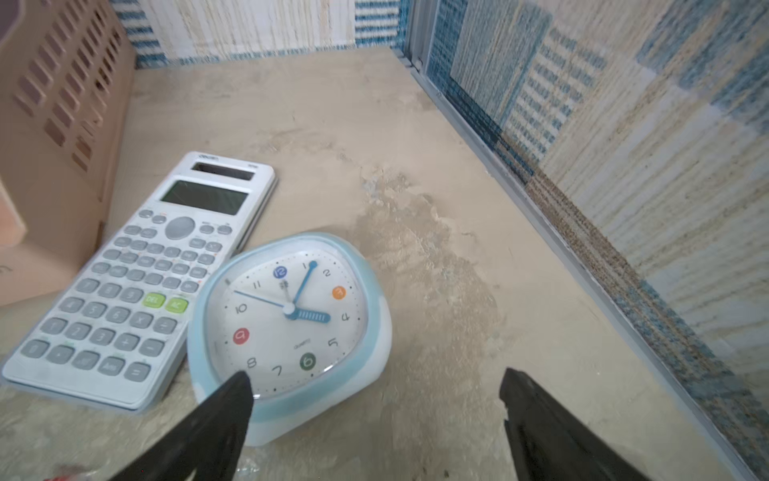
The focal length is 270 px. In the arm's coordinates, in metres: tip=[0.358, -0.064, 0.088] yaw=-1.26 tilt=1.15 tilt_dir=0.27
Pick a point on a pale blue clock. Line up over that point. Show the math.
Pale blue clock: pixel (291, 317)
Where the gripper would land: (370, 423)
Offset right in the image ~ -0.045 m
Offset up in the image ~ 0.041 m
Image right, in the arm's axes = (cos(yaw), sin(yaw)) = (cos(-1.26), sin(-1.26)) = (0.306, -0.952)
Image up, in the arm's axes = (-sin(yaw), cos(yaw)) = (0.952, 0.306)
Move = offset right * image right + offset up * image up = -0.045 * (0.306, -0.952) + 0.041 * (0.952, 0.306) = (0.025, 0.055) m
Goal = tip + move = (0.358, -0.064) + (0.025, 0.055) = (0.383, -0.009) m
Distance to move = sqrt(0.025**2 + 0.055**2) = 0.060 m
Lined up to begin with (within 0.02 m)? 0.060 >= 0.02, so no
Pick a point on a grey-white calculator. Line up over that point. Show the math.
Grey-white calculator: pixel (137, 283)
Where the gripper would land: (370, 423)
Offset right in the image ~ -0.145 m
Offset up in the image ~ 0.062 m
Image right, in the arm's axes = (cos(yaw), sin(yaw)) = (cos(-1.26), sin(-1.26)) = (0.306, -0.952)
Image up, in the arm's axes = (-sin(yaw), cos(yaw)) = (0.952, 0.306)
Move = offset right * image right + offset up * image up = -0.145 * (0.306, -0.952) + 0.062 * (0.952, 0.306) = (0.015, 0.157) m
Goal = tip + move = (0.358, -0.064) + (0.015, 0.157) = (0.373, 0.093) m
Distance to move = sqrt(0.015**2 + 0.157**2) = 0.158 m
Lined up to begin with (within 0.02 m)? 0.158 >= 0.02, so no
